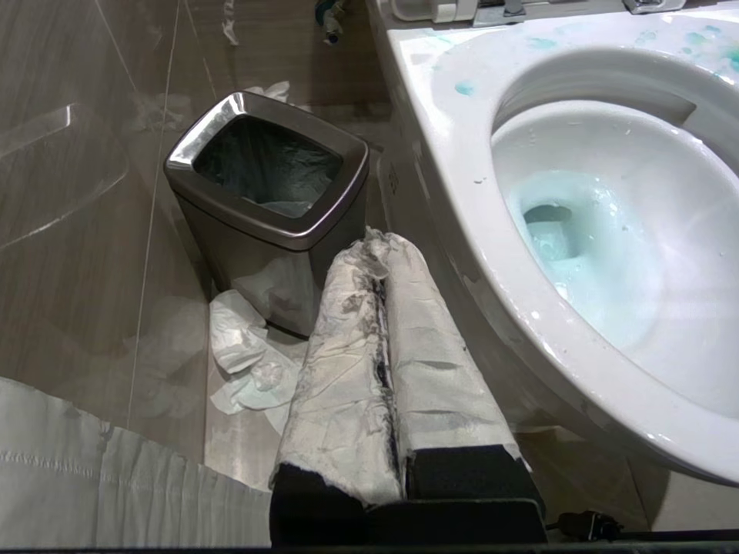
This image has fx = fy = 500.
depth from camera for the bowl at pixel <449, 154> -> 46 cm from the camera.
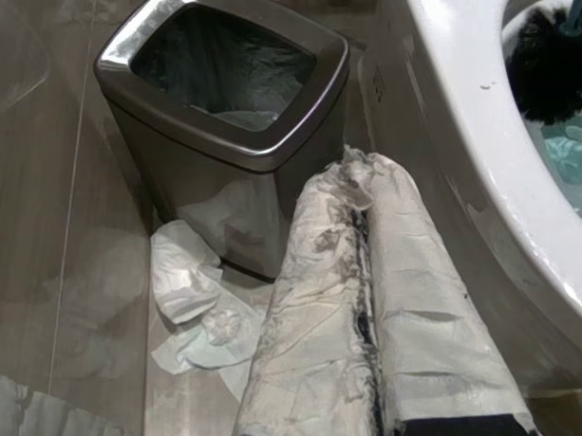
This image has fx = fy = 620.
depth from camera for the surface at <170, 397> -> 71 cm from the camera.
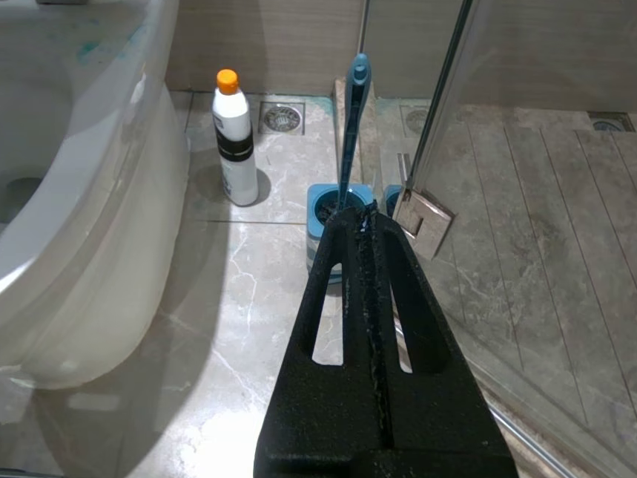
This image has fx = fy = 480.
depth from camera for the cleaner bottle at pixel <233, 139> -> 75 cm from the camera.
